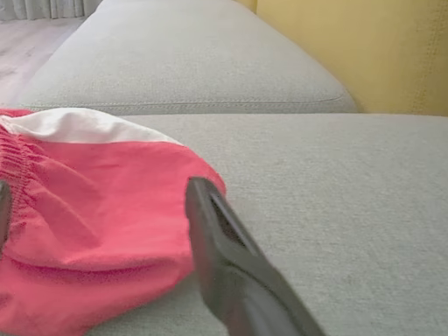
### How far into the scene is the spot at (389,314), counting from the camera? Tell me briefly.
From where the picture was taken, the spot at (389,314) is about 0.253 m away.

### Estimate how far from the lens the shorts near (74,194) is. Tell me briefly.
The shorts near (74,194) sits 0.237 m from the camera.

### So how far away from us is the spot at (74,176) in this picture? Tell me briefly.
Along the camera's viewing axis, the spot at (74,176) is 0.238 m out.

